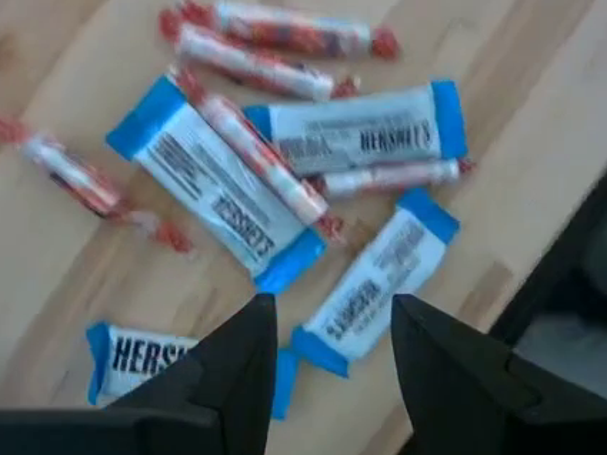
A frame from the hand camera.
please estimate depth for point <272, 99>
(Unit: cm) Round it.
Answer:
Roughly 19 cm.
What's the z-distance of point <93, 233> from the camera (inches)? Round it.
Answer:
Roughly 7 in.
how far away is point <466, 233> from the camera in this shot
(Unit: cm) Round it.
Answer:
23 cm or so.
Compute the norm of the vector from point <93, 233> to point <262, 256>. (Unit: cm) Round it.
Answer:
My estimate is 7 cm.
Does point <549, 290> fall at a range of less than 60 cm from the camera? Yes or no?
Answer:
Yes
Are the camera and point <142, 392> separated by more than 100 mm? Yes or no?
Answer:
No
